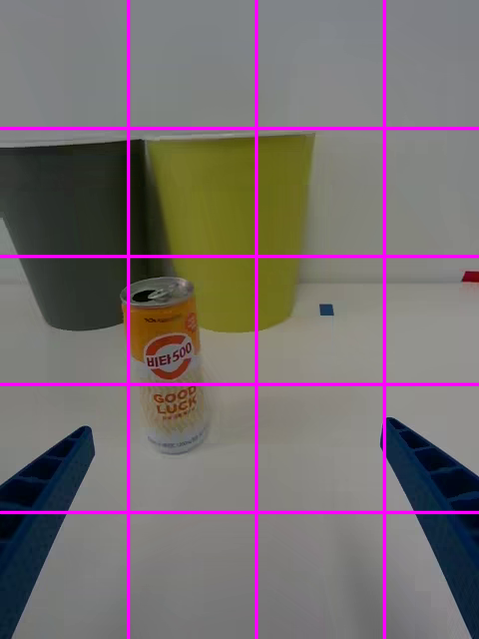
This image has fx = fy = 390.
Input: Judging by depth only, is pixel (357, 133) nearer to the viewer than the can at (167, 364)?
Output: no
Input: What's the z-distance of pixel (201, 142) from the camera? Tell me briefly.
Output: Estimated at 0.378 m.
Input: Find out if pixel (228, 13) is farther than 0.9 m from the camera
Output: no
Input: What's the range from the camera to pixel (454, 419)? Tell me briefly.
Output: The camera is 0.340 m from pixel (454, 419).
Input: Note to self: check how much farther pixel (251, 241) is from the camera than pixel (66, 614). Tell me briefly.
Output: by 0.228 m
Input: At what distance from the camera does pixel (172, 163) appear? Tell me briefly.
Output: That's 0.405 m.
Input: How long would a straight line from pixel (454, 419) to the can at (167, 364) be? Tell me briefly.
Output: Just about 0.254 m.
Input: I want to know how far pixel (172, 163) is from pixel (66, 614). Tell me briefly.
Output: I'd say 0.379 m.
